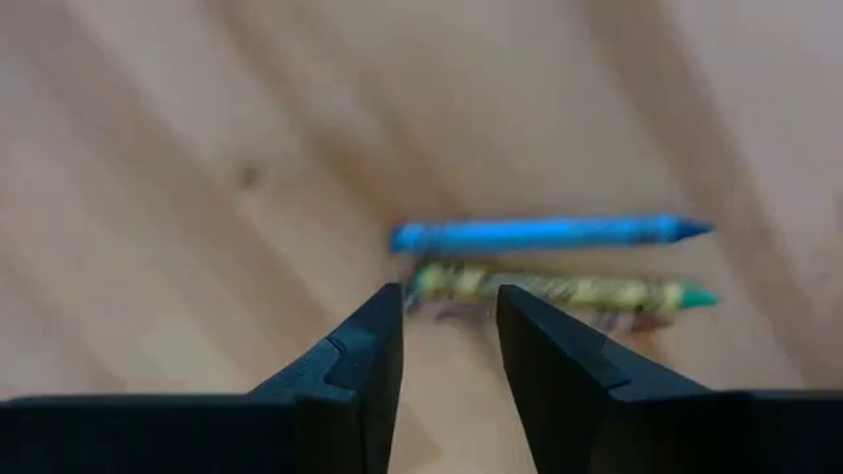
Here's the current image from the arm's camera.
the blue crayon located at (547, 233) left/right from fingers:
2.7 cm to the right.
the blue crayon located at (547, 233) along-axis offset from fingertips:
2.3 cm.
